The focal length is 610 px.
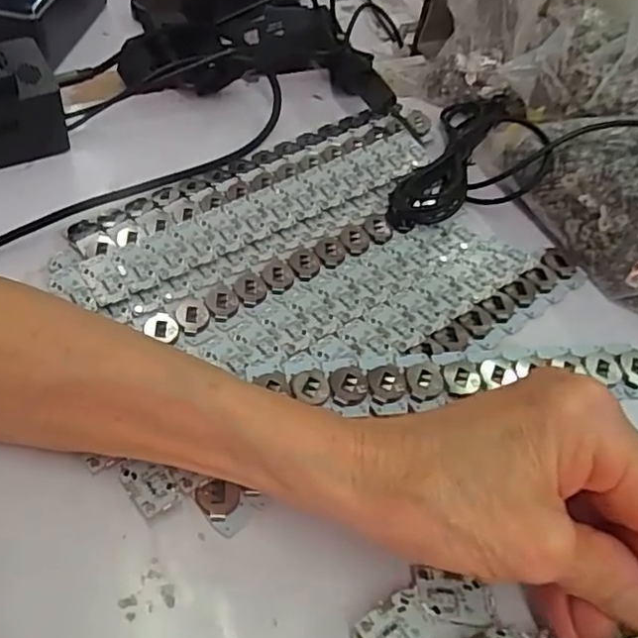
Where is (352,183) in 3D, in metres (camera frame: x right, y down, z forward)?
(0.015, -0.083, 0.381)

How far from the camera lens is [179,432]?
21.8 cm

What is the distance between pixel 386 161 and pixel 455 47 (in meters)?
0.13

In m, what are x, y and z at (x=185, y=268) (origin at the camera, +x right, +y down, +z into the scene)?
(-0.074, -0.027, 0.316)

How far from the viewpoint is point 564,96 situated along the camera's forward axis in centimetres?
41.4

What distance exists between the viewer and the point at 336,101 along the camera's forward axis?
45.9 cm

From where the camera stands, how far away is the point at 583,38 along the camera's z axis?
1.361 ft

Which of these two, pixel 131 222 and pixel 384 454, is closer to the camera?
pixel 384 454

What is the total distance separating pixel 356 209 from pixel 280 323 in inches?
4.01

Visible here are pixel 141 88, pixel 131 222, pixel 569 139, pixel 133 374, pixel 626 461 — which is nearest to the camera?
pixel 626 461

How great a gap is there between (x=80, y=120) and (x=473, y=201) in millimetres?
260

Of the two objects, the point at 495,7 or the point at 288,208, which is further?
the point at 495,7

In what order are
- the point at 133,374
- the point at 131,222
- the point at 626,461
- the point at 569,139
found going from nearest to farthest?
the point at 626,461 → the point at 133,374 → the point at 131,222 → the point at 569,139

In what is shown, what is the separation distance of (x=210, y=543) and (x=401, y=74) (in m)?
0.40

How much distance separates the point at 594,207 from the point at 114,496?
0.29m

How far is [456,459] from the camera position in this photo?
200 mm

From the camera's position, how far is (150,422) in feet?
0.72

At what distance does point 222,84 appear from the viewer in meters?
0.43

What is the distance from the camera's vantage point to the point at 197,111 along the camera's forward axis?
428mm

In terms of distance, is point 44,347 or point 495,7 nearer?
point 44,347

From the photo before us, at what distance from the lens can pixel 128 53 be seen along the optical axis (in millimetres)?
424

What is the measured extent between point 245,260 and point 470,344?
0.12m

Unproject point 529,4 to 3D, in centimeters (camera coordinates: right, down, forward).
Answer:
(12.8, -20.2, 42.5)
